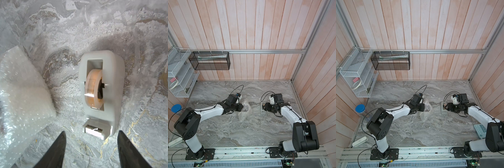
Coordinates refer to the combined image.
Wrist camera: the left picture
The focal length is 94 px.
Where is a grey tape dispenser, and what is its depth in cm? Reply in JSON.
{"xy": [115, 87], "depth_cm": 11.8}
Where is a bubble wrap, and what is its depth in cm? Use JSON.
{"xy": [21, 94], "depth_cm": 16.9}
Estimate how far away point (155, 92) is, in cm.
13.3
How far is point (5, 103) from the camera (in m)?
0.15
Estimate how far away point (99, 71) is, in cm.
11.6
